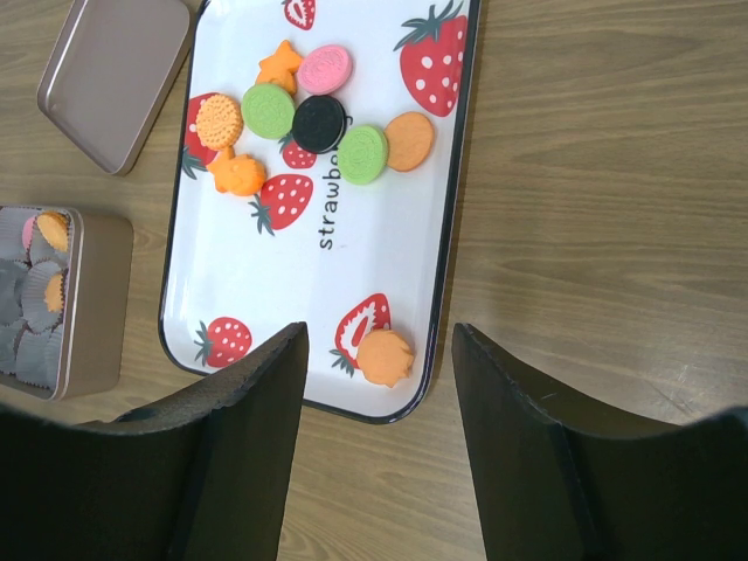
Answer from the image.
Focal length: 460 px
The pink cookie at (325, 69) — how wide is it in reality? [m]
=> 0.043 m
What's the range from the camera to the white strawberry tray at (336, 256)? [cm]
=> 35.9 cm
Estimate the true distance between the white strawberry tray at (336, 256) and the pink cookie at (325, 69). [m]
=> 0.146 m
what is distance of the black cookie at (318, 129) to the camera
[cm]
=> 35.7 cm
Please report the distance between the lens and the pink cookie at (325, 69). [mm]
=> 355 mm
